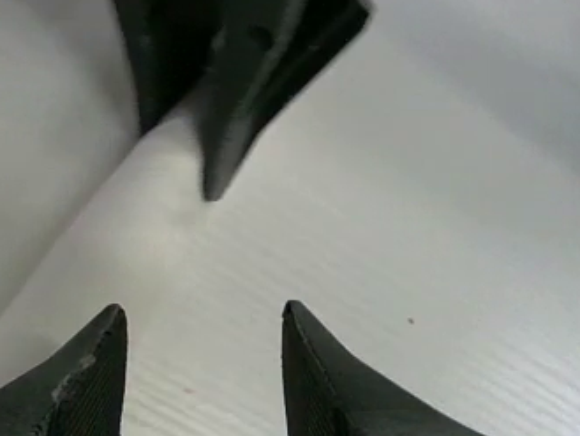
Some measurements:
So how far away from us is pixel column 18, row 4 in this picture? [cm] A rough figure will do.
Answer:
Approximately 24 centimeters.
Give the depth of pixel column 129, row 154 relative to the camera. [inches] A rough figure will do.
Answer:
It's roughly 9 inches from the lens.
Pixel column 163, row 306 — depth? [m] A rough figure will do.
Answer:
Somewhere near 0.23 meters.
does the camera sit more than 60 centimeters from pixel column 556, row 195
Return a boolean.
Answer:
false
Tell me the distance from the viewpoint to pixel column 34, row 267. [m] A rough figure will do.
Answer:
It's about 0.21 meters away.
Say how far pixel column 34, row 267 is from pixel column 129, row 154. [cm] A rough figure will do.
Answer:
Roughly 5 centimeters in a straight line.
